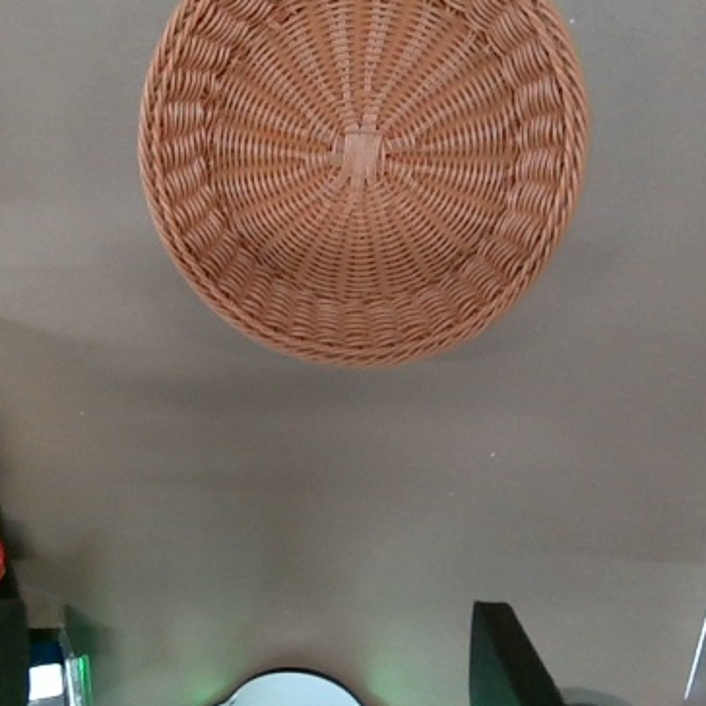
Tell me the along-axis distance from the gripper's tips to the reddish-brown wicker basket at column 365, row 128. Around 397 mm to go.
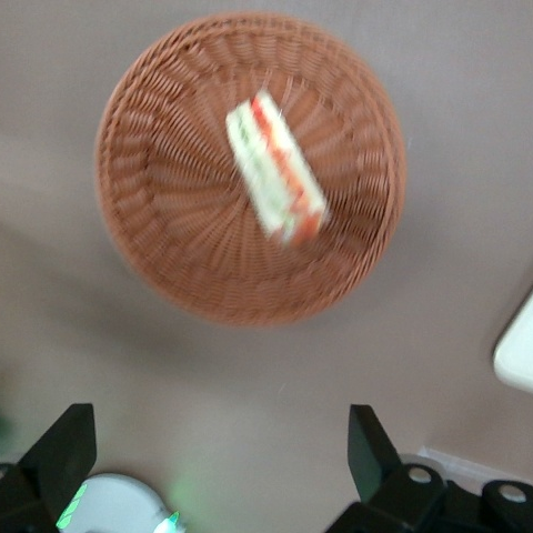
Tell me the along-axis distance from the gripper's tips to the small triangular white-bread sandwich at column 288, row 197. Around 191 mm to go.
